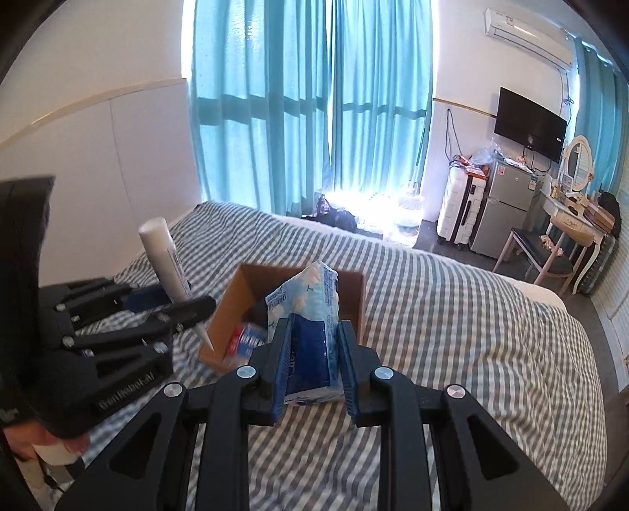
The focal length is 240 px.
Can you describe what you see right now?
My black gripper is holding a blue and white packet near an open brown box, with another black gripper holding a white tube on the left and curtained windows behind.
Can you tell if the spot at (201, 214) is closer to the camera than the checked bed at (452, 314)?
No
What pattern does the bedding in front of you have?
It has a dark and white checked pattern.
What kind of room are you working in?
It looks like a bedroom.
